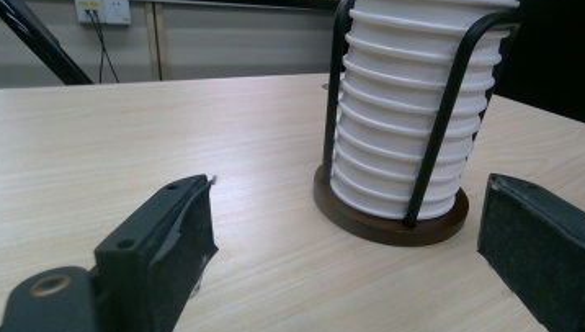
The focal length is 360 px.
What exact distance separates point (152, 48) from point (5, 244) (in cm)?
146.9

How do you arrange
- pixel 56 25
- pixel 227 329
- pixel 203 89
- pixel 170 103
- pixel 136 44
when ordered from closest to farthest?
1. pixel 227 329
2. pixel 170 103
3. pixel 203 89
4. pixel 56 25
5. pixel 136 44

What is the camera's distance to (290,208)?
0.770ft

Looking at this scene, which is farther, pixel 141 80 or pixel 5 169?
pixel 141 80

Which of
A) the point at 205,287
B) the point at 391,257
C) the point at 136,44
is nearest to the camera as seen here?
the point at 205,287

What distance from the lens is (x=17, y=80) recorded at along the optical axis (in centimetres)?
131.8

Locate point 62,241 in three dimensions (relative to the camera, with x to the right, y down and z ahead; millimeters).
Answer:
(-122, 40, 193)

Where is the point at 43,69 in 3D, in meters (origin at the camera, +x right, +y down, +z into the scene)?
(-0.909, -0.352, 1.343)

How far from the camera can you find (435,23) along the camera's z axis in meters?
0.16

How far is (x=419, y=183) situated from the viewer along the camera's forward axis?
191 mm

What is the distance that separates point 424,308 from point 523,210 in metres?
0.11

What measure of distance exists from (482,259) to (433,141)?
81mm

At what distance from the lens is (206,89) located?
46.3 cm

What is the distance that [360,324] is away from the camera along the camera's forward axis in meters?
0.16

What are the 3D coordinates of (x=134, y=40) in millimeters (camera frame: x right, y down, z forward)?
(-627, -502, 1451)

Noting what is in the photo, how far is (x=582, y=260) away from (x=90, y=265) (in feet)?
0.64

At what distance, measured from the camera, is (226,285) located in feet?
0.57

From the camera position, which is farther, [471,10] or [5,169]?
[5,169]

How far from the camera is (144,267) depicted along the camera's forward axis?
6.7 centimetres

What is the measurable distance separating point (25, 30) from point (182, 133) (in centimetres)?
40.1

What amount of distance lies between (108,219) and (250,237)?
8.5 cm

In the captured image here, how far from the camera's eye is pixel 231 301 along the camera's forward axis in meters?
0.16

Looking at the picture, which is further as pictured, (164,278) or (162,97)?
(162,97)
